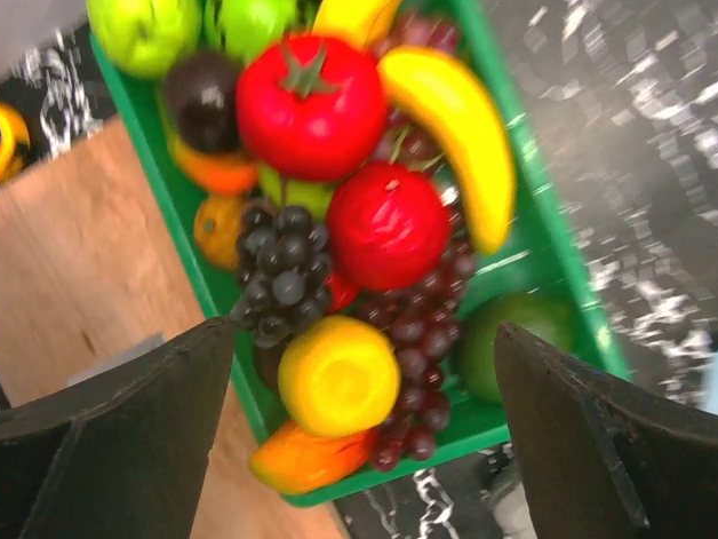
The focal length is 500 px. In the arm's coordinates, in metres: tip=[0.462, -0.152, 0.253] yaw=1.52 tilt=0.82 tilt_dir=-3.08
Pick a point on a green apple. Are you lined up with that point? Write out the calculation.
Green apple: pixel (146, 21)
Going straight down, the gripper lands at: (393, 284)
Offset right in the image ~ -0.141 m
Offset up in the image ~ 0.151 m
Image right, in the arm's axes = (cos(yaw), sin(yaw)) = (cos(1.52), sin(1.52)) = (0.051, 0.999)
Image up, in the arm's axes = (-sin(yaw), cos(yaw)) = (-0.999, 0.051)
Move = offset right * image right + offset up * image up = -0.141 * (0.051, 0.999) + 0.151 * (-0.999, 0.051) = (-0.158, -0.133) m
Goal = tip + move = (0.462, -0.152) + (-0.158, -0.133) = (0.304, -0.285) m
Distance to move = sqrt((-0.158)**2 + (-0.133)**2) = 0.207 m
Lined up (within 0.02 m)? 0.207 >= 0.02, so no
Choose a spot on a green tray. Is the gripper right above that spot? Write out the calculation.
Green tray: pixel (536, 263)
Going straight down, the gripper lands at: (393, 284)
Offset right in the image ~ 0.098 m
Offset up in the image ~ 0.008 m
Image right, in the arm's axes = (cos(yaw), sin(yaw)) = (cos(1.52), sin(1.52)) = (0.051, 0.999)
Image up, in the arm's axes = (-sin(yaw), cos(yaw)) = (-0.999, 0.051)
Move = offset right * image right + offset up * image up = 0.098 * (0.051, 0.999) + 0.008 * (-0.999, 0.051) = (-0.003, 0.098) m
Goal = tip + move = (0.462, -0.152) + (-0.003, 0.098) = (0.459, -0.054) m
Distance to move = sqrt((-0.003)**2 + 0.098**2) = 0.098 m
Lined up (within 0.02 m)? 0.098 >= 0.02, so no
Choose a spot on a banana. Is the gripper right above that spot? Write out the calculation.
Banana: pixel (432, 86)
Going straight down, the gripper lands at: (393, 284)
Offset right in the image ~ 0.022 m
Offset up in the image ~ 0.112 m
Image right, in the arm's axes = (cos(yaw), sin(yaw)) = (cos(1.52), sin(1.52)) = (0.051, 0.999)
Image up, in the arm's axes = (-sin(yaw), cos(yaw)) = (-0.999, 0.051)
Move = offset right * image right + offset up * image up = 0.022 * (0.051, 0.999) + 0.112 * (-0.999, 0.051) = (-0.111, 0.028) m
Goal = tip + move = (0.462, -0.152) + (-0.111, 0.028) = (0.351, -0.124) m
Distance to move = sqrt((-0.111)**2 + 0.028**2) = 0.114 m
Lined up (within 0.02 m)? 0.114 >= 0.02, so no
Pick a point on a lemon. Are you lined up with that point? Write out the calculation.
Lemon: pixel (338, 364)
Going straight down, the gripper lands at: (393, 284)
Offset right in the image ~ -0.031 m
Offset up in the image ~ -0.046 m
Image right, in the arm's axes = (cos(yaw), sin(yaw)) = (cos(1.52), sin(1.52)) = (0.051, 0.999)
Image up, in the arm's axes = (-sin(yaw), cos(yaw)) = (-0.999, 0.051)
Move = offset right * image right + offset up * image up = -0.031 * (0.051, 0.999) + (-0.046) * (-0.999, 0.051) = (0.044, -0.033) m
Goal = tip + move = (0.462, -0.152) + (0.044, -0.033) = (0.506, -0.185) m
Distance to move = sqrt(0.044**2 + (-0.033)**2) = 0.055 m
Lined up (within 0.02 m)? 0.055 >= 0.02, so no
